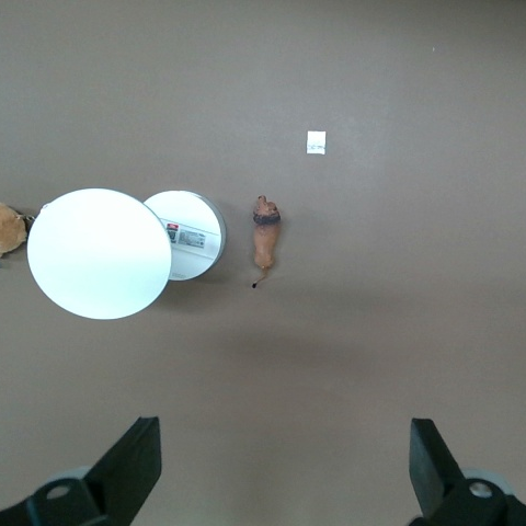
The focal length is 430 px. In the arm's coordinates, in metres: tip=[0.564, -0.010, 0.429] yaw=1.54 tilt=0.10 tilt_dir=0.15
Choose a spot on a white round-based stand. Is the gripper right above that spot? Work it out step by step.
White round-based stand: at (192, 219)
Spot straight below the gripper: (300, 253)
Error right in the image ≈ -0.139 m
Error up in the image ≈ 0.053 m
Image right, in the arm's axes = (cos(yaw), sin(yaw)) = (cos(1.54), sin(1.54)) = (0.031, 1.000)
Image up, in the arm's axes = (-sin(yaw), cos(yaw)) = (-1.000, 0.031)
Move = error right · image right + error up · image up = -0.139 · (0.031, 1.000) + 0.053 · (-1.000, 0.031) = (-0.057, -0.137) m
Goal = tip + move = (0.564, -0.010) + (-0.057, -0.137) = (0.507, -0.147) m
Length of the move = √((-0.057)² + (-0.137)²) = 0.148 m
Lined up (within 0.02 m)? 0.148 ≥ 0.02, so no
